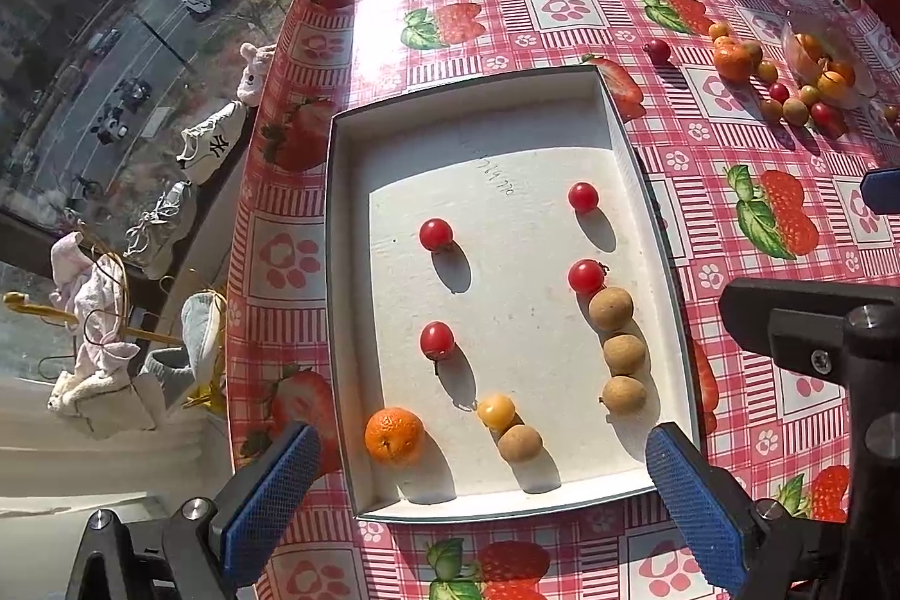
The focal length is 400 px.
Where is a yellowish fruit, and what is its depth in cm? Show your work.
Pixel: (519, 444)
Endpoints: (500, 453), (539, 434)
Size in the image = √((539 − 500)² + (453 − 434)²) = 43 px
True size ≈ 2.5 cm
Depth = focal length × true size / size in the image = 400 × 2.5 / 43 = 23.3 cm
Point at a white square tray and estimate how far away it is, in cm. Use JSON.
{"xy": [484, 154], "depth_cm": 28.0}
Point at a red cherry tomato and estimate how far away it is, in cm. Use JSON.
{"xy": [583, 197], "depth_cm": 24.9}
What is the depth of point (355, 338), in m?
0.266
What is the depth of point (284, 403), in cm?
24.9
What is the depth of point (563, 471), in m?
0.233
